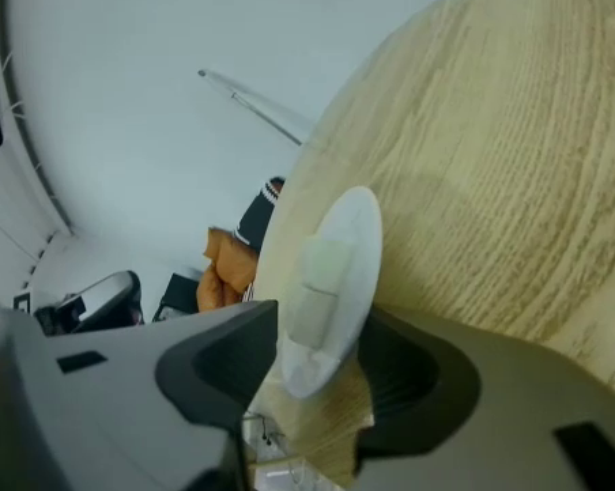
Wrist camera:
**If you stretched a string from the point at (321,204) straight to the point at (335,131), how long would it be in millimetres?**
151 millimetres

**What depth does the camera see the point at (199,189) at in millimetres?**
1177 millimetres

**Okay, the point at (461,259) versus the point at (335,131): which one's closer to the camera?**
the point at (461,259)

**camera to the point at (321,204) distance pls
(Unit: millimetres)**
259 millimetres

